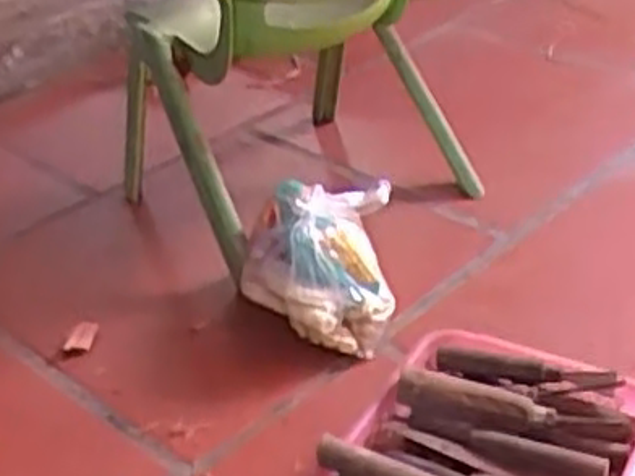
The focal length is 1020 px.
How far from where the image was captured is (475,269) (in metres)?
1.20

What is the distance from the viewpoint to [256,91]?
5.288 ft

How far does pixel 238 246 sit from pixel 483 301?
0.930ft

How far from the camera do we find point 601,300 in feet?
3.78

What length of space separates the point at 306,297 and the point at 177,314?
179 millimetres

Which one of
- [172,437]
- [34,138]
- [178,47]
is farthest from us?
[34,138]

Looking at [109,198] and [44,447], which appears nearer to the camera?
[44,447]

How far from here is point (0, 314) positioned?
120.2cm

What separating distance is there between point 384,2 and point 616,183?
1.308 feet

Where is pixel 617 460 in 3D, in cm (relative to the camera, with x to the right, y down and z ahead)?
(25.3, 18.8, 86.4)

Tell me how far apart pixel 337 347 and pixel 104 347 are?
253 millimetres

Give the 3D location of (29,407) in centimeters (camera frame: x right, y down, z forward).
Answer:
(-29.3, 17.2, 107.2)

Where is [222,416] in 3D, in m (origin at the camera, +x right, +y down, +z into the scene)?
(-0.093, 0.176, 1.027)

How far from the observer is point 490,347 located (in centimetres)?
96.3

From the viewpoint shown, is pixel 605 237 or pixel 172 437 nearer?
pixel 172 437

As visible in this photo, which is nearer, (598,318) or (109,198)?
(598,318)

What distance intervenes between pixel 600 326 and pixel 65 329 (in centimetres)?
58.6

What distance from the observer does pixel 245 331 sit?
113.9cm

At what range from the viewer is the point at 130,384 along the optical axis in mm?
1082

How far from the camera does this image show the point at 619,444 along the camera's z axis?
87.7 cm

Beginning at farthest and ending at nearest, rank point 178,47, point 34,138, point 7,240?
point 34,138 → point 7,240 → point 178,47

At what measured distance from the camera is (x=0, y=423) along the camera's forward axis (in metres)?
1.06

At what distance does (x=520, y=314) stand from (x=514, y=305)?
0.02 metres
